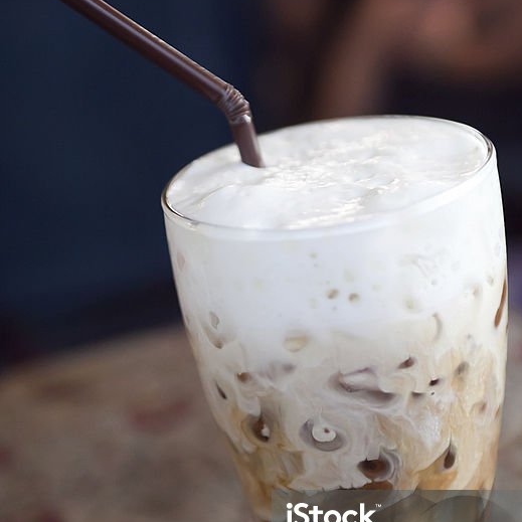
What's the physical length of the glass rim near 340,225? Approx. 8.1 centimeters
